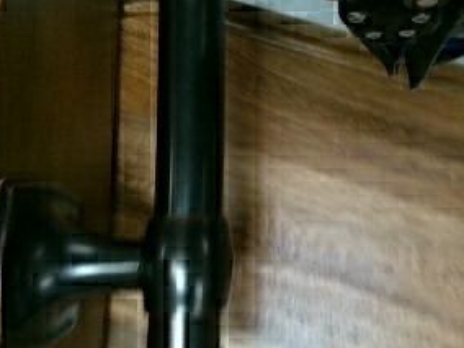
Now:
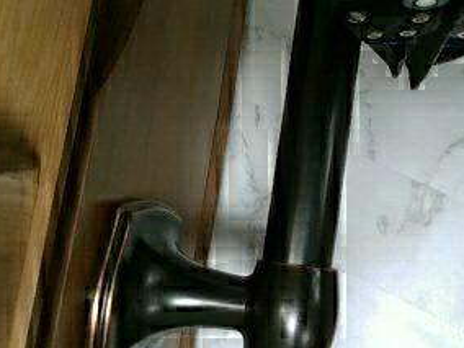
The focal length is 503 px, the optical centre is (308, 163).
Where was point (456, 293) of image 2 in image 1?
out of view
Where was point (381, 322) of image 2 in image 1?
out of view
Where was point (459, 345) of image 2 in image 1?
out of view
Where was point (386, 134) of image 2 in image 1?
out of view
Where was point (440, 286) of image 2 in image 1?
out of view
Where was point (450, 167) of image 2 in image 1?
out of view
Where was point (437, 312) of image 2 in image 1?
out of view
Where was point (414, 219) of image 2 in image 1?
out of view
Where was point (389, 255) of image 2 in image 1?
out of view
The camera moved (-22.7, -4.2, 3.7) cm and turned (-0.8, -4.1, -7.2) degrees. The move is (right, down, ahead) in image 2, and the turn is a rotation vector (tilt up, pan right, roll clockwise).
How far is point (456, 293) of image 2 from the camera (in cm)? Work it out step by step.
Same point in image 1: out of view, so can't triangulate
Depth ≈ 21.6 cm
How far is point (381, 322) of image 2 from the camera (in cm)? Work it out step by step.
Same point in image 1: out of view, so can't triangulate
Depth ≈ 21.8 cm
